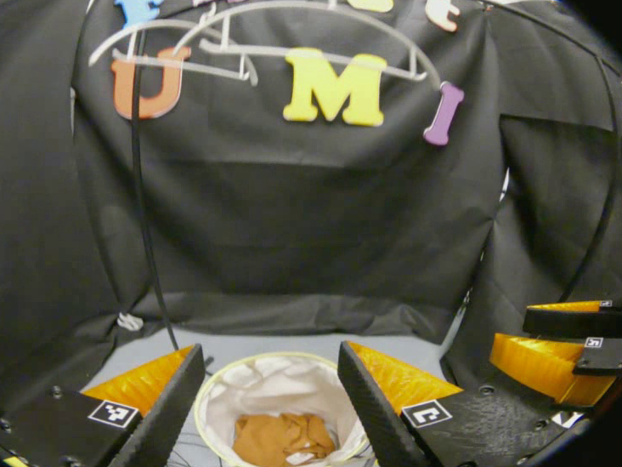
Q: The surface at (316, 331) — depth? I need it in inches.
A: Roughly 42.9 inches
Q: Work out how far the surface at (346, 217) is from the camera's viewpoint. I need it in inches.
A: Roughly 37.4 inches
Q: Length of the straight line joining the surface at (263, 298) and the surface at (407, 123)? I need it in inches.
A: Roughly 37.0 inches
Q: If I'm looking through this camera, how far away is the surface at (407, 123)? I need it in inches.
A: Roughly 30.5 inches
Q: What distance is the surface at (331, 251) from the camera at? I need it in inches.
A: Roughly 40.2 inches
